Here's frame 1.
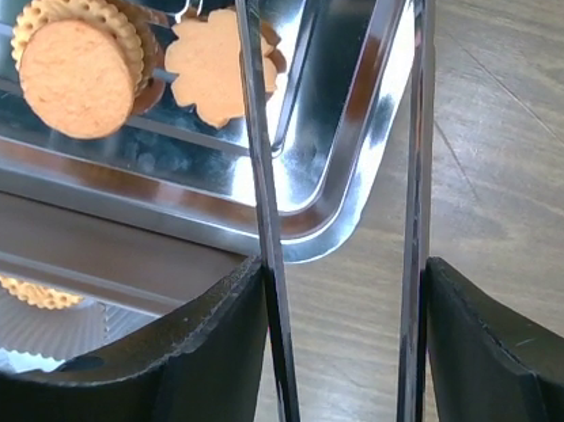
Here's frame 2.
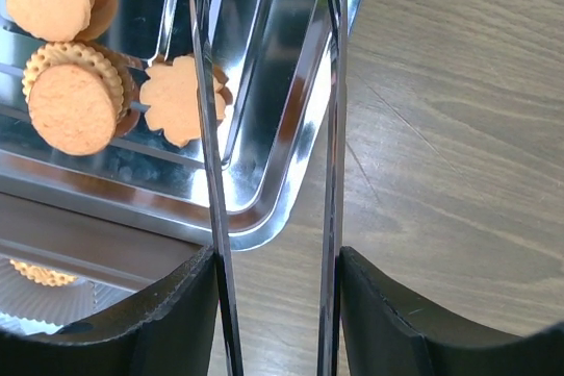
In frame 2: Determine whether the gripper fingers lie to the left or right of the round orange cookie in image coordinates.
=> right
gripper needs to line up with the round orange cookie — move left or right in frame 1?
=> left
